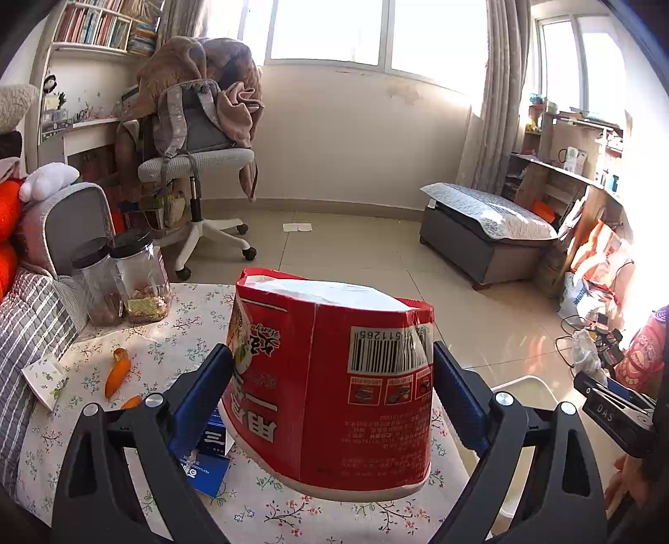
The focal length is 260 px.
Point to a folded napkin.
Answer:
(44, 378)

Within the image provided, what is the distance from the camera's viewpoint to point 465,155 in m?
1.368

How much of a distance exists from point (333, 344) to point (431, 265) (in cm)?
126.2

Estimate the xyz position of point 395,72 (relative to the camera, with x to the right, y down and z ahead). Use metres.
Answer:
(0.438, -1.356, 1.266)

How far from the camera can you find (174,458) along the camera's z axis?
0.151ft

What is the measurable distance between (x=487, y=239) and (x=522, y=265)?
0.355 m

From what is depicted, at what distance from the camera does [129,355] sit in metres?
0.324

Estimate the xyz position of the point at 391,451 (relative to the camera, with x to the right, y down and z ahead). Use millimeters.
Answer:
(22, 61, 74)

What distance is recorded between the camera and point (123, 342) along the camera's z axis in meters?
0.341

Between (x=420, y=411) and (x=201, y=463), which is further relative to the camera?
(x=201, y=463)

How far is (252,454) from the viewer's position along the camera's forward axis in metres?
0.084

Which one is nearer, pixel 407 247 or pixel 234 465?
pixel 234 465

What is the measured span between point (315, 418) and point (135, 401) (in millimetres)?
337

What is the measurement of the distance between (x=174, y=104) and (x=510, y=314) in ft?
5.521

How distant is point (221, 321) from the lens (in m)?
0.425

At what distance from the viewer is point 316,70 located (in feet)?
4.152

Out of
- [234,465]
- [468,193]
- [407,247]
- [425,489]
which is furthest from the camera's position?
[407,247]

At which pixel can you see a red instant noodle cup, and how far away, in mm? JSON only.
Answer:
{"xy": [334, 385], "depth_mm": 79}

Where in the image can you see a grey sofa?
(29, 309)

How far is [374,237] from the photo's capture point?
1469mm

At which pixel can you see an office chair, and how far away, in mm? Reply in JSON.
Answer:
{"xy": [196, 168], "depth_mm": 761}
